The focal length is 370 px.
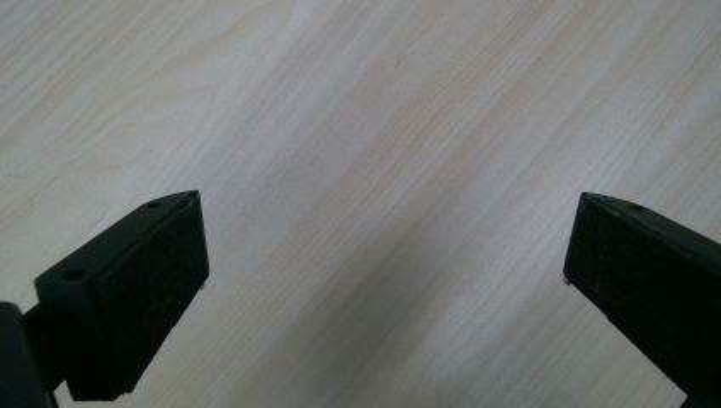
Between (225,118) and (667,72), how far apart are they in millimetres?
198

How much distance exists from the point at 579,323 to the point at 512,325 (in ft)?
0.089

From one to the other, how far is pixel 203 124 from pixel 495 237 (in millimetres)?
135

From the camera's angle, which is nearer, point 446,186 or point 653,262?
point 653,262

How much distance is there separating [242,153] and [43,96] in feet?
0.311

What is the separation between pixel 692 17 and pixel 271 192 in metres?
0.205

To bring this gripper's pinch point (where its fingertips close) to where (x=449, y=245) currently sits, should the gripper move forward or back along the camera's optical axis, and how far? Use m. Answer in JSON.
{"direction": "forward", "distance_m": 0.042}

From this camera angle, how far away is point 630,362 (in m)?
0.146

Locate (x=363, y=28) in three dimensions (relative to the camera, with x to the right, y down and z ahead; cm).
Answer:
(0.1, -8.0, 16.8)

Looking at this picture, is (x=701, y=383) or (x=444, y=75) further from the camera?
(x=444, y=75)

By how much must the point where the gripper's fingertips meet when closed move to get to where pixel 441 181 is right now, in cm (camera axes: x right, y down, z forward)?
(2.4, -1.2, 4.6)

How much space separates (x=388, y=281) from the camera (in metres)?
0.152

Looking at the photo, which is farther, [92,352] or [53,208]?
[53,208]

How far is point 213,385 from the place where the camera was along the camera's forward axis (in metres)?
0.147

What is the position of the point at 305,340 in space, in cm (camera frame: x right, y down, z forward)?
(-2.2, 5.5, 14.9)

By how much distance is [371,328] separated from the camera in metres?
0.149

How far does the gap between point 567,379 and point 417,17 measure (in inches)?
6.56

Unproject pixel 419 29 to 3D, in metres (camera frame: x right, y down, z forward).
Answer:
(0.027, -0.079, 0.167)

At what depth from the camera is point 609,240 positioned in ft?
0.269

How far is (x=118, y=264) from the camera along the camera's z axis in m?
0.062

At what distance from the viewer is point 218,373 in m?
0.147

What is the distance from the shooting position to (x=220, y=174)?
0.521ft

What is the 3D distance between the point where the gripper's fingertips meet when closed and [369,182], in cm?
4.8

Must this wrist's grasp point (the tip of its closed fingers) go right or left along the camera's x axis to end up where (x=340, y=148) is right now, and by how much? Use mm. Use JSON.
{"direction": "left", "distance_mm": 18}

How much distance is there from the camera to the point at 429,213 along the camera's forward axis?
0.511 feet
